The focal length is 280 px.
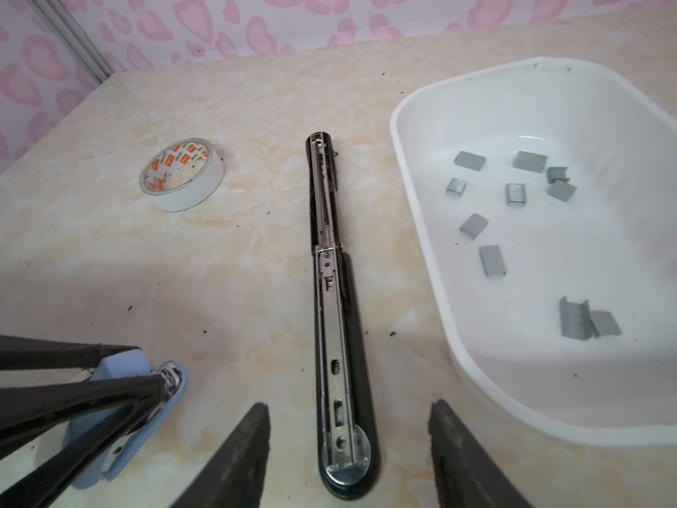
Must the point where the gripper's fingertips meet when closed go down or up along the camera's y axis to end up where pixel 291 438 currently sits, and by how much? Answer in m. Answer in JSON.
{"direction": "down", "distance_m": 0.060}

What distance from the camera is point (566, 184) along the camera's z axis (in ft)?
0.737

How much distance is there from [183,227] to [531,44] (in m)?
0.468

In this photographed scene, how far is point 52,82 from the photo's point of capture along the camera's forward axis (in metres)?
0.592

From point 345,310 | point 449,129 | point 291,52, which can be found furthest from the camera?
point 291,52

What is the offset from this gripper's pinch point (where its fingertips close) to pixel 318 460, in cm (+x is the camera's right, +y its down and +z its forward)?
(-1.4, 6.5, 7.6)

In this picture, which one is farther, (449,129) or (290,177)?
(290,177)

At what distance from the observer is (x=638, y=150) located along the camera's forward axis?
0.183m

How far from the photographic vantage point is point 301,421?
0.187m

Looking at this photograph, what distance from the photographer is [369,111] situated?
0.349 m

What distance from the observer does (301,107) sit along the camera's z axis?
0.388 m

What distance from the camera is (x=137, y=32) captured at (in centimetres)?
57.4

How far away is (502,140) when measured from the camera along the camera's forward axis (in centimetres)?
26.3

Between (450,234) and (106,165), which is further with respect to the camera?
(106,165)

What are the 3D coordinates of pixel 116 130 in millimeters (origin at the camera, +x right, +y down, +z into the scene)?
(-355, -186, 469)

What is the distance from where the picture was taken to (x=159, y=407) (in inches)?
6.23

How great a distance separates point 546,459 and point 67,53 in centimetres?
95.5

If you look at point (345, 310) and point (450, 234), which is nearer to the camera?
point (345, 310)

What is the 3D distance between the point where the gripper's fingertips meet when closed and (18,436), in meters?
0.111

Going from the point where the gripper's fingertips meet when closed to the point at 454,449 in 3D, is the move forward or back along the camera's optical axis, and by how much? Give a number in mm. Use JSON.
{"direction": "back", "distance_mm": 24}

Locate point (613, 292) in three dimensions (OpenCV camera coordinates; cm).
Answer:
(18.1, 2.4, 18.1)

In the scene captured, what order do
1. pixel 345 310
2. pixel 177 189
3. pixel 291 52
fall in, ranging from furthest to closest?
pixel 291 52 → pixel 177 189 → pixel 345 310

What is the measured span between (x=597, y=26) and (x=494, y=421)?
1.510 ft

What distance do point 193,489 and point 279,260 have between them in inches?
8.00

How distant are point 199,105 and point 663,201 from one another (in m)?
0.543

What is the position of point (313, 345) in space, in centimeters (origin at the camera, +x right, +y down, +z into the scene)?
(-1.8, 6.4, 21.1)

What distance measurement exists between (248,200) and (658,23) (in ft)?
1.680
